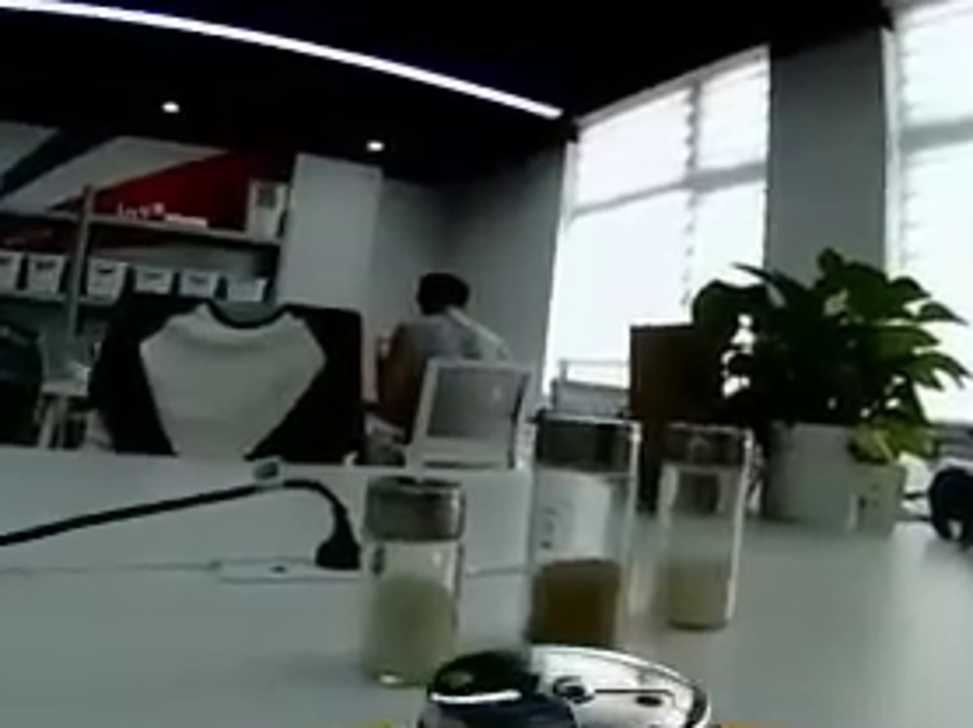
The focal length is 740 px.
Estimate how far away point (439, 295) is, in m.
2.785
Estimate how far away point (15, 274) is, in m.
3.699
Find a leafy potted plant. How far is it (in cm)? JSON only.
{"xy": [831, 358], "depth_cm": 89.3}
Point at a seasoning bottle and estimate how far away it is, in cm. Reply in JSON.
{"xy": [411, 516], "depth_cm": 30.1}
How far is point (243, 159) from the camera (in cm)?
471.5
